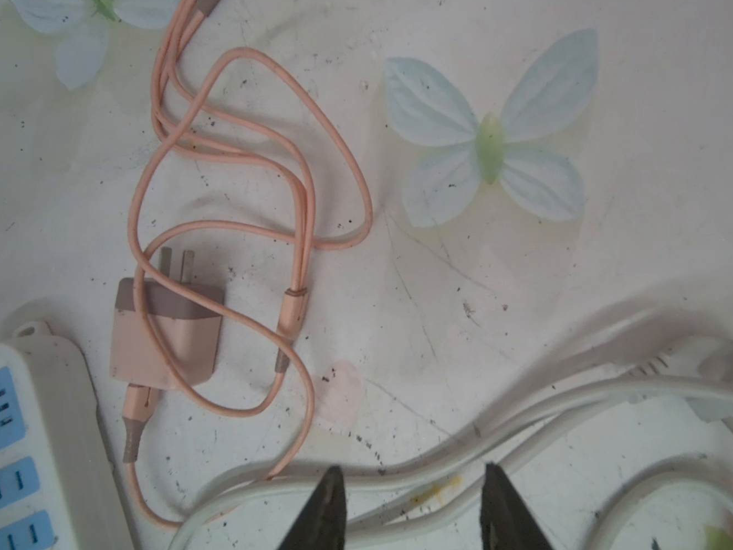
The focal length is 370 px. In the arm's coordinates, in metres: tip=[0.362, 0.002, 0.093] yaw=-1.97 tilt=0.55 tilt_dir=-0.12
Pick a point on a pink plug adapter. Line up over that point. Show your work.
Pink plug adapter: at (191, 342)
Where the gripper would land: (438, 397)
Gap right in the image ≈ -0.114 m
Gap up in the image ≈ 0.025 m
Image right, in the arm's axes = (cos(yaw), sin(yaw)) = (cos(-1.97), sin(-1.97)) = (-0.389, -0.921)
Image up, in the arm's axes = (-sin(yaw), cos(yaw)) = (0.921, -0.389)
Move = gap right × image right + gap up × image up = -0.114 × (-0.389, -0.921) + 0.025 × (0.921, -0.389) = (0.067, 0.095) m
Target = tip + move = (0.362, 0.002) + (0.067, 0.095) = (0.429, 0.097) m
Distance to move = √(0.067² + 0.095²) = 0.116 m
Lined up to begin with (within 0.02 m)? 0.116 ≥ 0.02, so no
